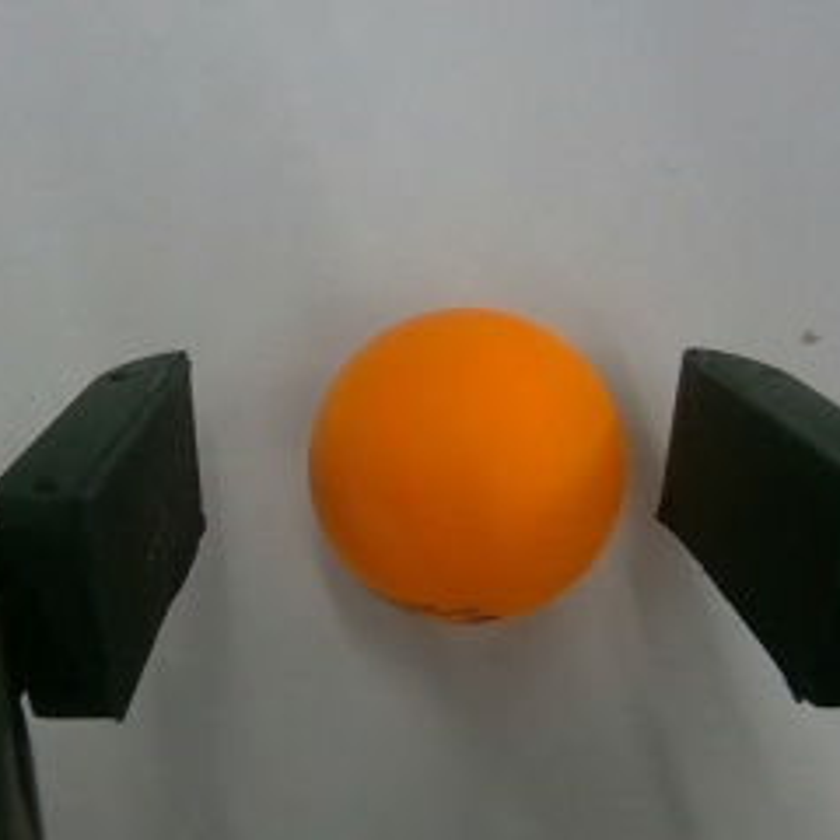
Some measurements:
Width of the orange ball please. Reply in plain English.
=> 3.8 cm, roughly.
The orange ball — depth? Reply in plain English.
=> It's about 8.5 cm away.
